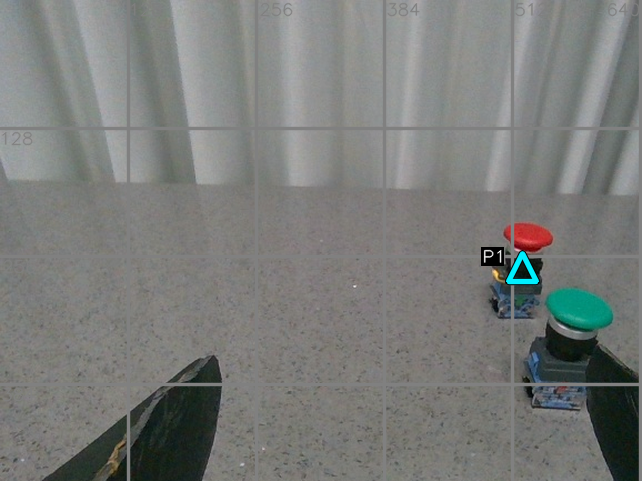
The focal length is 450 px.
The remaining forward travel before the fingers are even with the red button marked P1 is 228 millimetres.
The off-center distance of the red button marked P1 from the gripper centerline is 124 millimetres right.
